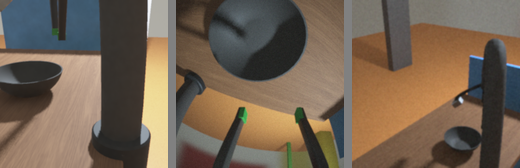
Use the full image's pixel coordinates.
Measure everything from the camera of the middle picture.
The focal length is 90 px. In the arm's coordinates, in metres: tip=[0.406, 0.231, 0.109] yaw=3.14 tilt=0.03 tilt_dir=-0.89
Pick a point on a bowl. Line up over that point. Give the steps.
Bowl: pixel (258, 37)
Going straight down, the gripper lands at: (272, 68)
Error right in the image: about -0.028 m
Error up in the image: about 0.076 m
Image right, in the arm's axes = (cos(yaw), sin(yaw)) = (cos(3.14), sin(3.14)) = (-1.000, 0.002)
Image up, in the arm's axes = (-sin(yaw), cos(yaw)) = (-0.002, -1.000)
Move = error right * image right + error up * image up = -0.028 * (-1.000, 0.002) + 0.076 * (-0.002, -1.000) = (0.028, -0.076) m
Goal = tip + move = (0.406, 0.231) + (0.028, -0.076) = (0.434, 0.155) m
Distance to move = sqrt(0.028^2 + (-0.076)^2) = 0.081 m
Lined up before the move (within 0.02 m)? 0.081 >= 0.02, so no
